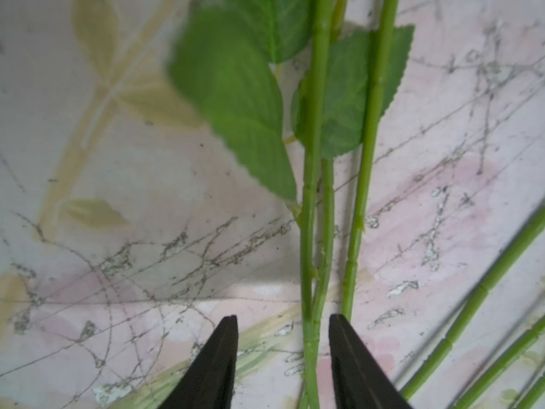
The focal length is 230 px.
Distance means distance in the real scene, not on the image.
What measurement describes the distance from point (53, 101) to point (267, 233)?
84 mm

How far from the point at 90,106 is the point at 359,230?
106mm

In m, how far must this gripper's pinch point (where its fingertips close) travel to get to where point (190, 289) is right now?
0.045

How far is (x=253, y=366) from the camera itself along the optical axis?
0.129 metres

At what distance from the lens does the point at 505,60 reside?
0.272ft

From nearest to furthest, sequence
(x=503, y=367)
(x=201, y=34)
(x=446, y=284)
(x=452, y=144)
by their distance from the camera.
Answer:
1. (x=201, y=34)
2. (x=452, y=144)
3. (x=446, y=284)
4. (x=503, y=367)

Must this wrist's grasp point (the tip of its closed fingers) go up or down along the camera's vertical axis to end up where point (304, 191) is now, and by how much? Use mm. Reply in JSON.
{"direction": "up", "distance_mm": 54}

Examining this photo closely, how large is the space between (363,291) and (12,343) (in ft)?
0.536

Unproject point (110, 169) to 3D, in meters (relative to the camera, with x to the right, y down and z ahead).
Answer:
(-0.058, -0.012, 0.086)

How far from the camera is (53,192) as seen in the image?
3.41 inches

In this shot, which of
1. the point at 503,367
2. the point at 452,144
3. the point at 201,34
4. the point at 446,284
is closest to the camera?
the point at 201,34

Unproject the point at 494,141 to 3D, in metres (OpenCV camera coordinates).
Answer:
(0.097, -0.026, 0.094)

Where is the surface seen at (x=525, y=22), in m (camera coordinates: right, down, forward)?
(0.094, -0.063, 0.079)

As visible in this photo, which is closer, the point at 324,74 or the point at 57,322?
the point at 324,74

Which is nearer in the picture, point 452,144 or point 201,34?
point 201,34

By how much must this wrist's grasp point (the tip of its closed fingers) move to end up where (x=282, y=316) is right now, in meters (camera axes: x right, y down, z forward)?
(0.000, 0.005, 0.022)

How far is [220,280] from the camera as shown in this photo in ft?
0.351

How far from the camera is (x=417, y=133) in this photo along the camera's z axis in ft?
0.296

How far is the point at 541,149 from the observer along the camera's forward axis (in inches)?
3.85

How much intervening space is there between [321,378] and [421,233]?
3.90 inches

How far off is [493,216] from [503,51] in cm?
6.9

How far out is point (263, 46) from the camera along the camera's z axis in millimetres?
74

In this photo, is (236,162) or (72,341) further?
(72,341)

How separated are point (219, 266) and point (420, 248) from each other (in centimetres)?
9.8

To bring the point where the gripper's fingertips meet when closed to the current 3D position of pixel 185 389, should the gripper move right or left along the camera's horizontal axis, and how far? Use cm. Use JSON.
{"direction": "left", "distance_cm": 2.7}

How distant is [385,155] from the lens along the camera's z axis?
0.304 ft

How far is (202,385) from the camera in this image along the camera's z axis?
0.063 meters
